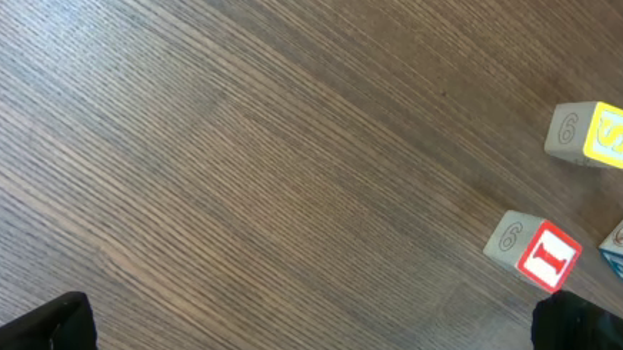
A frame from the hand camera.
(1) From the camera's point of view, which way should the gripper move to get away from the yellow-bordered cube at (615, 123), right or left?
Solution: Left.
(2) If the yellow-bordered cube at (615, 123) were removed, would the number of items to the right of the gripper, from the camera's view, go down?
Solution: Yes.
